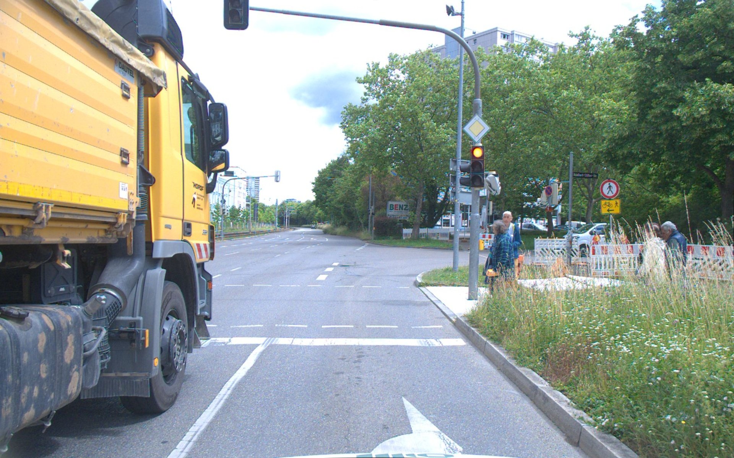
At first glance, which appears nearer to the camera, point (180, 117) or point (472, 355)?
point (180, 117)

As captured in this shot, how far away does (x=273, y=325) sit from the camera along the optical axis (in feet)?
31.9

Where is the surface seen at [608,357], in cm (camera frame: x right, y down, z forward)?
(197, 106, 517)

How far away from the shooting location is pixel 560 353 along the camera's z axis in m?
5.99

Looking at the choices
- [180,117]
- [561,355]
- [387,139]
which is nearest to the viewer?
[180,117]

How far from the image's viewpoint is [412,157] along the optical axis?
173 feet

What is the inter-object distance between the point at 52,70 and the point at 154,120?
1.89 metres

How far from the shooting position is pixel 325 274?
748 inches

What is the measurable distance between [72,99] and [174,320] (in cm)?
242

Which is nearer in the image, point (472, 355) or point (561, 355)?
point (561, 355)

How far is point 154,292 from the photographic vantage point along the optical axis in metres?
4.55

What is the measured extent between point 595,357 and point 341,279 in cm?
1284

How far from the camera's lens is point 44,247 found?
303cm

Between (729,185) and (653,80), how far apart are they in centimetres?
431

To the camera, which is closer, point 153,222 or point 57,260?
point 57,260

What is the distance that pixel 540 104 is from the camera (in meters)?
41.8

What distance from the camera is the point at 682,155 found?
19169 millimetres

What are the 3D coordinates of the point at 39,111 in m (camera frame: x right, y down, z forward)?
(-1.49, -0.49, 2.76)

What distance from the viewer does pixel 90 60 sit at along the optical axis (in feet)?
10.7

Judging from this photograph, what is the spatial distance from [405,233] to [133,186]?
166 ft

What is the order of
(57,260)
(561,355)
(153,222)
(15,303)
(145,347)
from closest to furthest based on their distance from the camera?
1. (57,260)
2. (15,303)
3. (145,347)
4. (153,222)
5. (561,355)

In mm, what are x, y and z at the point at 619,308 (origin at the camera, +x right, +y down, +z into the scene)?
(2754, 885, 6906)

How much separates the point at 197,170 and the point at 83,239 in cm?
223
